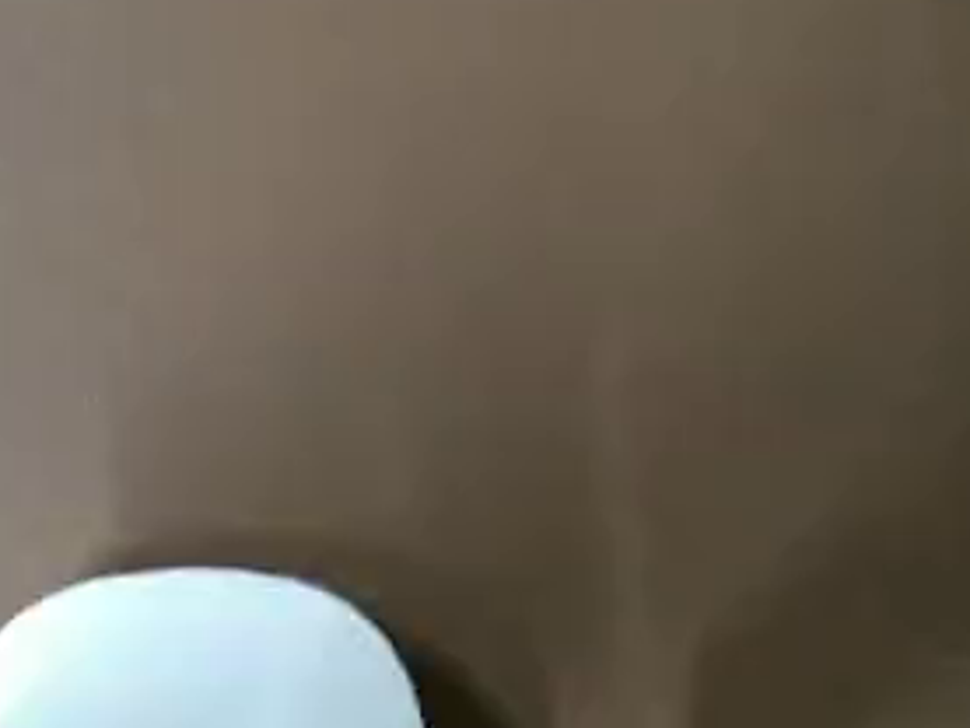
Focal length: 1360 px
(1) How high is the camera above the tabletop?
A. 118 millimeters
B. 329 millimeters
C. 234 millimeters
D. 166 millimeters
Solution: D
